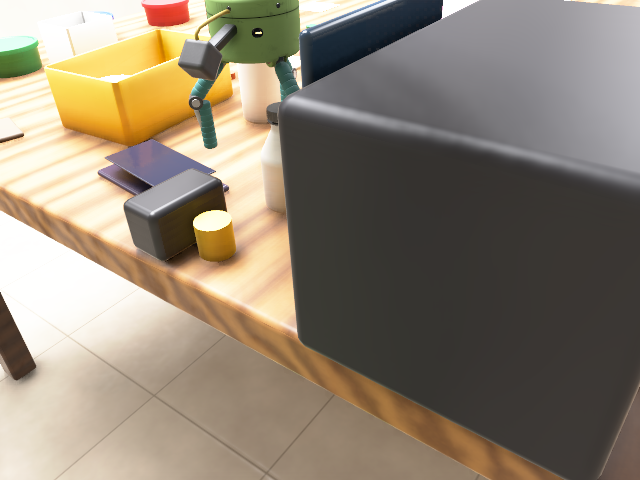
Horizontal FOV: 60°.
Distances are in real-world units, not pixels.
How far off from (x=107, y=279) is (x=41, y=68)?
80.8cm

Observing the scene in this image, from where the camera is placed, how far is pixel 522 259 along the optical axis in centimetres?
26.5

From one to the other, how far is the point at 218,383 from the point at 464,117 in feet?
3.924

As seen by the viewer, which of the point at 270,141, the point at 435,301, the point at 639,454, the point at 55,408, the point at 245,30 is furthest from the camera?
the point at 55,408

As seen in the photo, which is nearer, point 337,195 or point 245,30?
point 337,195

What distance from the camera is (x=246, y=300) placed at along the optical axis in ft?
1.557

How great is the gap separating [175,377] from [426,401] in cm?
112.6

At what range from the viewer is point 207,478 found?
3.760 feet

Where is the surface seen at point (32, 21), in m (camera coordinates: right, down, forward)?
(-1.433, -1.089, 2.749)

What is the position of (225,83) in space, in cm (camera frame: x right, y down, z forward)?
(-14.7, -24.3, 85.7)

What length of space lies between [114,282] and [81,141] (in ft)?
3.336

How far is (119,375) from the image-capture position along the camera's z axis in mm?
1387

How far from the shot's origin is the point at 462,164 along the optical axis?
25.9 cm

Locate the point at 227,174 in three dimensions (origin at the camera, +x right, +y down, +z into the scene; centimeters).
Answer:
(-11.2, -7.9, 66.6)

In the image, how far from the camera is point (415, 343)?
34.0 centimetres

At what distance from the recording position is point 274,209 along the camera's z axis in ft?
1.919

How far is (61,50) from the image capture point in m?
0.929

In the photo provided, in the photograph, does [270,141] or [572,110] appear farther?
[270,141]

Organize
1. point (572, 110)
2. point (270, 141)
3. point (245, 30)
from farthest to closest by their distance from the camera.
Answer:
point (270, 141)
point (245, 30)
point (572, 110)

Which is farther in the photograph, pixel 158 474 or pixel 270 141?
pixel 158 474

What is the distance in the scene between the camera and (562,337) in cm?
27.3

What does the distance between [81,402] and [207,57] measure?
114.7 cm

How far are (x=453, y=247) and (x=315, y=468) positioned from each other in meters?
0.993
